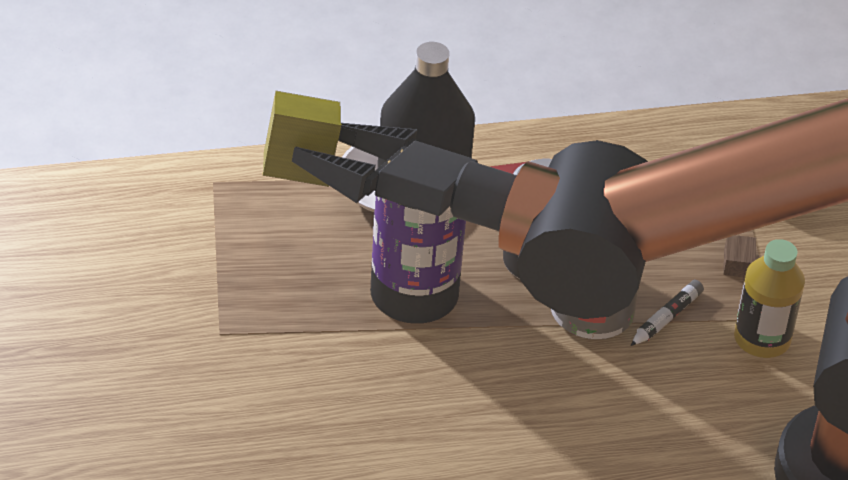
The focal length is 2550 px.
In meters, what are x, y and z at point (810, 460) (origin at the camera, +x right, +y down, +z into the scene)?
(0.356, 0.203, 2.347)

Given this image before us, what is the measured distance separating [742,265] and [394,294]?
0.357 meters

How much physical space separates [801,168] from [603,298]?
0.694ft

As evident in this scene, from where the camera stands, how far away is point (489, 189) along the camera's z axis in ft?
7.188

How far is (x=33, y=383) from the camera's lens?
94.78 inches

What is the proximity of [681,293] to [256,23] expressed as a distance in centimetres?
152.9

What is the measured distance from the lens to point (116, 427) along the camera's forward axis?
2375mm

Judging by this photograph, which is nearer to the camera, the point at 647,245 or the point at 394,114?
the point at 647,245

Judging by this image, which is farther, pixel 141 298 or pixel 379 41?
pixel 379 41

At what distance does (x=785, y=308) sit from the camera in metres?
2.433

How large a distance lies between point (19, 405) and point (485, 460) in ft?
1.440

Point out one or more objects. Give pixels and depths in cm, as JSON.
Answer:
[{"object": "marker", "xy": [668, 312], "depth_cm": 249.7}, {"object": "cube", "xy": [301, 132], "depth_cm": 222.2}]

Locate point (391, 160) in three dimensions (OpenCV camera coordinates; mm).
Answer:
(-28, -69, 2228)

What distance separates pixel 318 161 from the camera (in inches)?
86.49

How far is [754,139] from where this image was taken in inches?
82.64

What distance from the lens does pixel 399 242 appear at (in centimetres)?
241.5

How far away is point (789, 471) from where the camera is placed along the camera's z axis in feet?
7.670

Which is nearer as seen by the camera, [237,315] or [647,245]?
[647,245]
